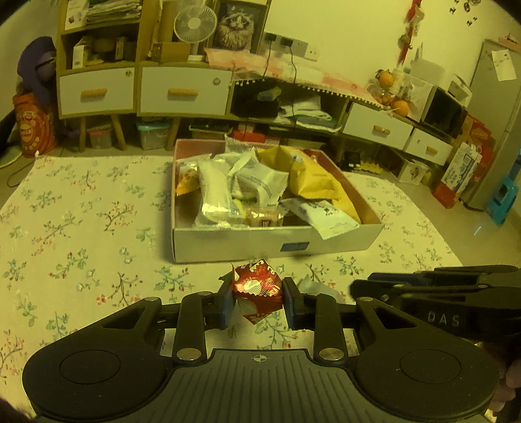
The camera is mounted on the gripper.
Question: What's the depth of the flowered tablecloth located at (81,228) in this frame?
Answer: 23.5 cm

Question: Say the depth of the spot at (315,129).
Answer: 104.8 cm

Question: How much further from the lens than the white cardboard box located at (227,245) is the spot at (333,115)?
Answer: 84.8 cm

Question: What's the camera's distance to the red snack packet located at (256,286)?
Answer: 13.2 cm

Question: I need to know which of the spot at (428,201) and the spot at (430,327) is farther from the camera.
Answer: the spot at (428,201)

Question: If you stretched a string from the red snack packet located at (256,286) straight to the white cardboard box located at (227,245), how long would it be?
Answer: 10.6 cm

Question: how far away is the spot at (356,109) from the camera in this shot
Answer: 100.2 cm

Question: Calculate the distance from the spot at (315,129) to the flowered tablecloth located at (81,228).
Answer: 103.6 cm

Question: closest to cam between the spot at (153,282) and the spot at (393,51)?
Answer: the spot at (153,282)

